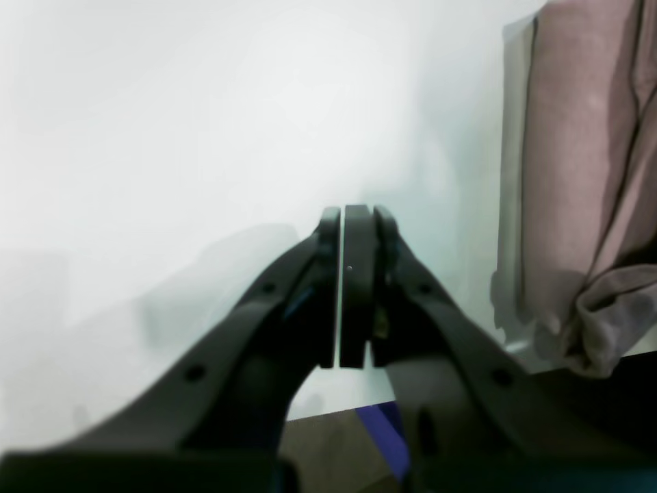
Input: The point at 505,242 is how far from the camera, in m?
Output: 0.18
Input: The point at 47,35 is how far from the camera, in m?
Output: 0.11
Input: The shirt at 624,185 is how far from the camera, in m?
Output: 0.18
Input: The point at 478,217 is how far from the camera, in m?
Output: 0.17
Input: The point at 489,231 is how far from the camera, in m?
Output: 0.17
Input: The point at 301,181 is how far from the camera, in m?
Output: 0.14
